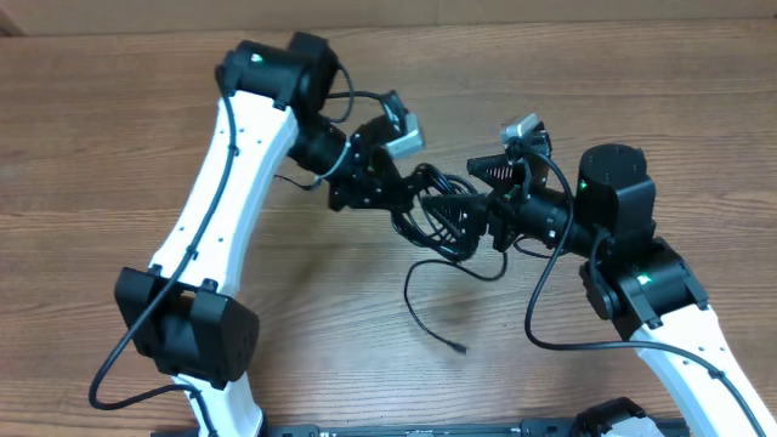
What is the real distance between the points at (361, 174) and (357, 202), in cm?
6.6
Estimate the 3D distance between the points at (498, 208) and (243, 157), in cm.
25.8
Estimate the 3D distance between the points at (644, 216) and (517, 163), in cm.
17.9
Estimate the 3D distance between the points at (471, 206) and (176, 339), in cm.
30.4
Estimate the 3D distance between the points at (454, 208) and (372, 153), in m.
0.111
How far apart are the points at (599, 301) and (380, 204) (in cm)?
26.8
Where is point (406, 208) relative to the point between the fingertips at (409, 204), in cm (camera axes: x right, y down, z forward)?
-0.5, 0.4, -0.2
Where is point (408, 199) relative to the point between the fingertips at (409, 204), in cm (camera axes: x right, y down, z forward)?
-0.2, -0.5, -1.3
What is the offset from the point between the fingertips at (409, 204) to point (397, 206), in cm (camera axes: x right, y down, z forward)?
-1.5, 0.3, -0.7
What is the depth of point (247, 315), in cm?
48.7
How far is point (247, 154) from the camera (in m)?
0.475
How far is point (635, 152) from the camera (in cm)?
50.9
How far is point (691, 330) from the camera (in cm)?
47.0
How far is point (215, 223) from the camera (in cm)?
45.4
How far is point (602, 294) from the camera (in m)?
0.506
